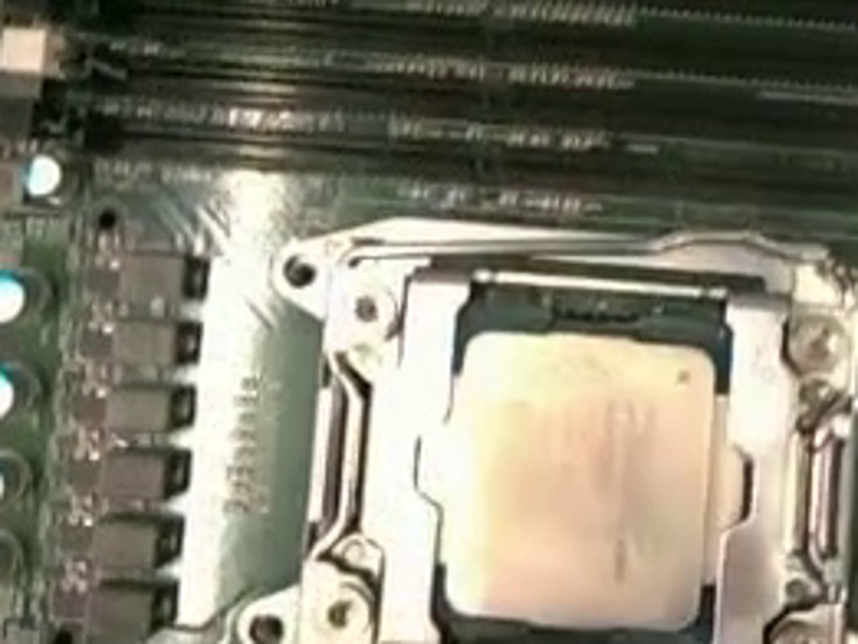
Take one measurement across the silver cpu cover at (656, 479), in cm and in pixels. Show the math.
Actual span ≈ 8.3 cm
Edges: (312, 460), (853, 490)
Span in the image = √((853 − 312)² + (490 − 460)²) = 542 px
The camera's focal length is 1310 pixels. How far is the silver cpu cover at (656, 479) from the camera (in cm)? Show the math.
Depth = focal length × actual span / span in the image = 1310 × 8.3 / 542 = 20.1 cm
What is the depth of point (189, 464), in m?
0.204
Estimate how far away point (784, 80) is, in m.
0.207
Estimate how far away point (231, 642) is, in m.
0.202
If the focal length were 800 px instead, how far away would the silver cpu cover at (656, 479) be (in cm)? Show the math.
Depth = focal length × actual span / span in the image = 800 × 8.3 / 542 = 12.3 cm
